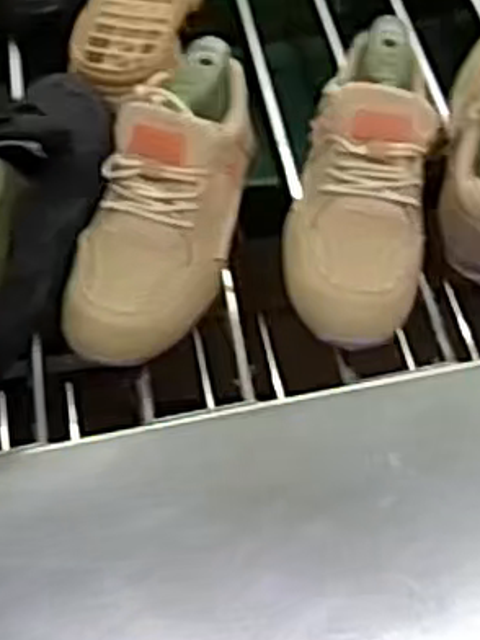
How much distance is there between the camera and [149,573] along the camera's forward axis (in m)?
0.59

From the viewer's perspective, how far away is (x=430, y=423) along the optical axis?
2.089ft

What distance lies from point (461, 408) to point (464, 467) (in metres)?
0.04

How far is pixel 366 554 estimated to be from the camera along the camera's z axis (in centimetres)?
59.3

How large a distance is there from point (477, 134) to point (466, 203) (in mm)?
58

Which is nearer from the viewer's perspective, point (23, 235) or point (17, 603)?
point (17, 603)

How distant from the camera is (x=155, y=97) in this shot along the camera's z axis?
713 millimetres

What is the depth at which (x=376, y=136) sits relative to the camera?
0.71 metres

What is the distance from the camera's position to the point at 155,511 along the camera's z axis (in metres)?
0.60

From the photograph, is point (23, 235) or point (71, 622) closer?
point (71, 622)

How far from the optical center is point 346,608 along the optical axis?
576mm

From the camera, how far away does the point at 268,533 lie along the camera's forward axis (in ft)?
1.96

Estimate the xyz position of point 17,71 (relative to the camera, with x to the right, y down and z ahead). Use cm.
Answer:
(-19.4, -21.8, 90.9)

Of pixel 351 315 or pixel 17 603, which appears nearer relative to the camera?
pixel 17 603

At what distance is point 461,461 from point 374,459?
0.05 metres

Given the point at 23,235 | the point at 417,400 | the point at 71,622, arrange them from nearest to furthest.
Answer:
the point at 71,622
the point at 417,400
the point at 23,235

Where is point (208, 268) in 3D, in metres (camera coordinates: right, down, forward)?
(-0.022, -0.036, 0.729)

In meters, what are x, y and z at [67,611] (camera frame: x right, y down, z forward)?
(-0.095, 0.161, 0.579)

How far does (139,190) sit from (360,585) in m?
0.30

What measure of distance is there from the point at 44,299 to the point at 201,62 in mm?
206

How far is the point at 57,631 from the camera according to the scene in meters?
0.57

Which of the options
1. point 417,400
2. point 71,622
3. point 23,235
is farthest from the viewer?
point 23,235

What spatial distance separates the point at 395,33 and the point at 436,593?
0.41 metres
